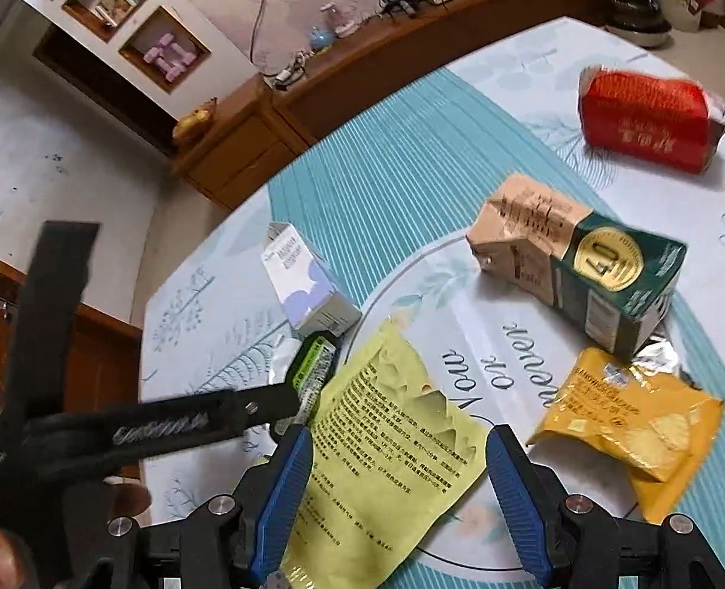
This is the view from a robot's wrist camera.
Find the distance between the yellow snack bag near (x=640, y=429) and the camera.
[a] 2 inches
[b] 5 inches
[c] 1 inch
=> b
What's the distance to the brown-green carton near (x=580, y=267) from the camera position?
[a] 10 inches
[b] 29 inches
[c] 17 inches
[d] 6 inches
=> d
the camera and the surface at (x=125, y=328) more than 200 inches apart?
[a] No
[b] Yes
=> a
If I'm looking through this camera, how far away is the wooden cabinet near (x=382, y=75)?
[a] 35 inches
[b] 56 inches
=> b
